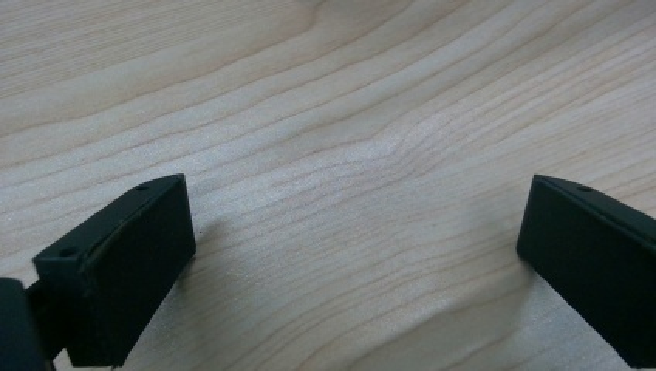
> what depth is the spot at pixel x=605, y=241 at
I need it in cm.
About 7.7 centimeters.
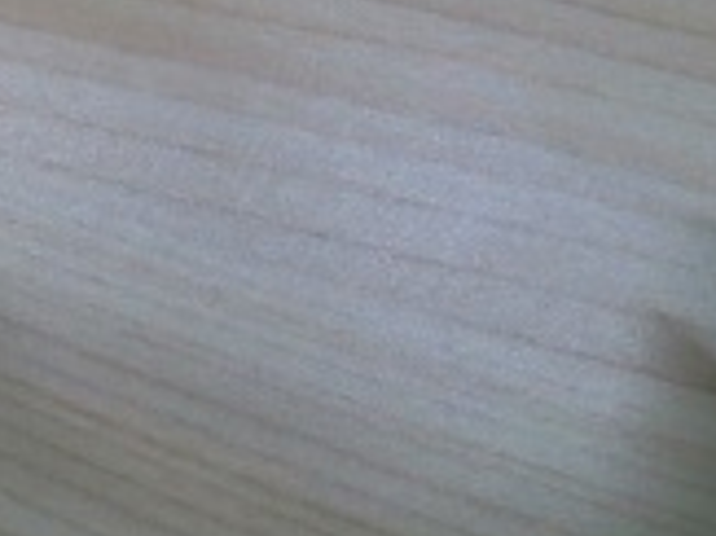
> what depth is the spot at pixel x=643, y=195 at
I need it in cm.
About 10.8 centimeters.
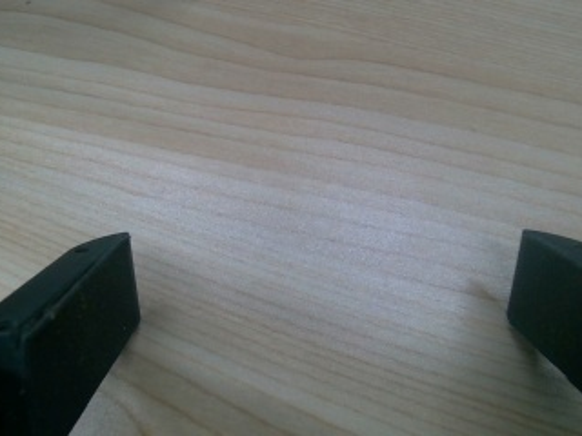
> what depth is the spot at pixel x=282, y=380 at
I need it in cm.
About 8.6 centimeters.
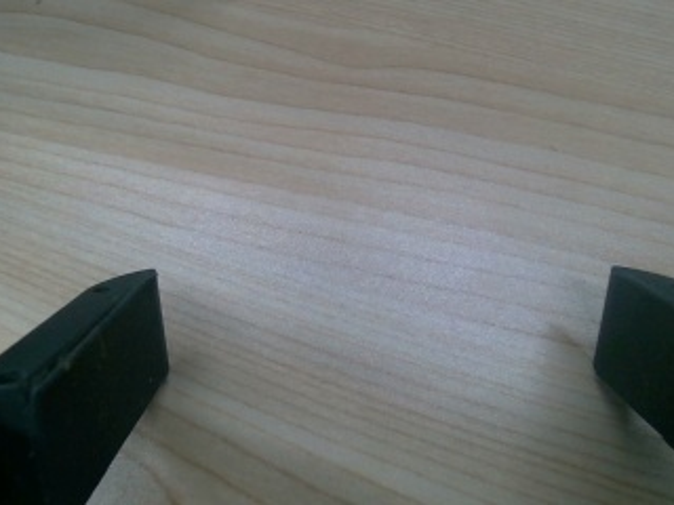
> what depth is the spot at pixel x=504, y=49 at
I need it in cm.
About 13.2 centimeters.
